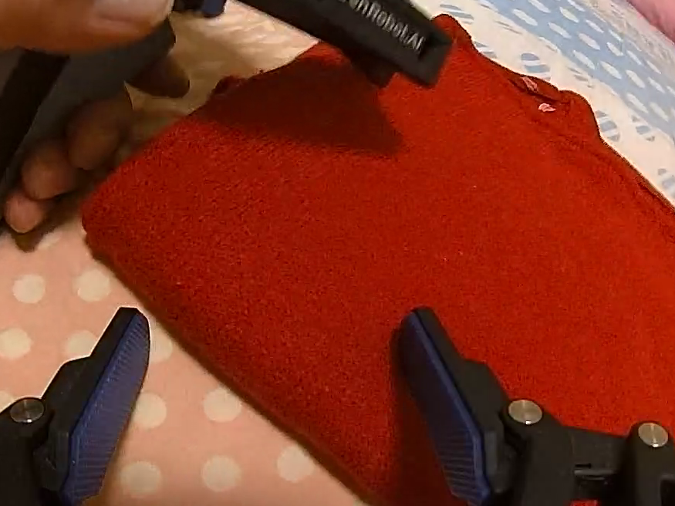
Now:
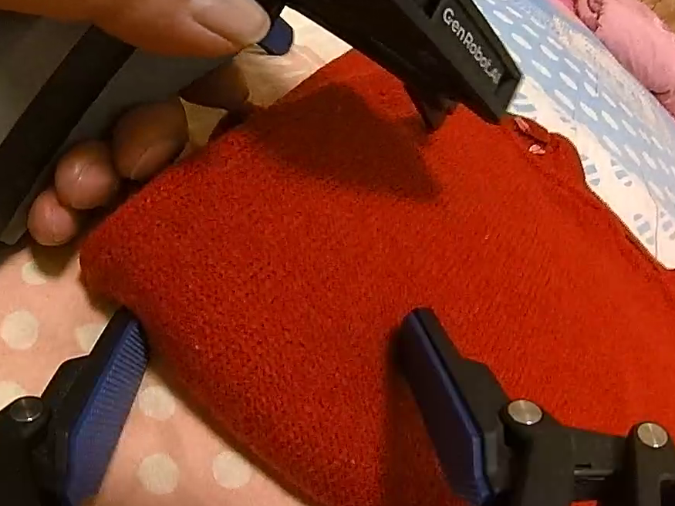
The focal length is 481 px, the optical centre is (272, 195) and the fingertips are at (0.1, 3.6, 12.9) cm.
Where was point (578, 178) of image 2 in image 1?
[591, 134]
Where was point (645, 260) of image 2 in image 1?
[668, 215]
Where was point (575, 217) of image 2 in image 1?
[589, 173]
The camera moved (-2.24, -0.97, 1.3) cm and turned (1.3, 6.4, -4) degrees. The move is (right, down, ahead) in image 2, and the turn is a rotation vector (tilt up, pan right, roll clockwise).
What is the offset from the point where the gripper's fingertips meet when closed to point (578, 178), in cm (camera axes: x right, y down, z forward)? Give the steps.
Same point in image 1: (591, 134)
Lens distortion: too large to triangulate
Depth: about 27.3 cm
Right of the camera: about 20.4 cm
Down from the camera: about -1.2 cm
From the fingertips = (right, down, depth) - fingertips = (20.4, -1.2, 27.3) - (0.1, 3.6, 12.9) = (20.3, -4.8, 14.4) cm
If I closed now, would that point be between the fingertips? no
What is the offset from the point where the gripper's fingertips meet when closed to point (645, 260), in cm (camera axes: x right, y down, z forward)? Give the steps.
Same point in image 1: (668, 215)
Lens distortion: large, but it mostly cancels out here
With the camera's turn undone = (668, 215) rotated by (-1.3, -6.4, 4) degrees = (583, 248)
Shift in x = 583 - 645 = -62 px
Pixels from centre = 583 - 272 = 311 px
Depth = (focal length * move right - pixels from centre * move ahead) / shift = (481 * (-2.24) - 311 * 1.3) / (-62) = (-1077.44 - 404.3) / (-62) = -1481.74 / (-62) = 23.9 cm
Right of the camera: about 24.1 cm
Down from the camera: about 4.2 cm
From the fingertips = (right, down, depth) - fingertips = (24.1, 4.2, 23.9) - (0.1, 3.6, 12.9) = (24.0, 0.6, 11.0) cm
If I closed now, would that point be between the fingertips? no
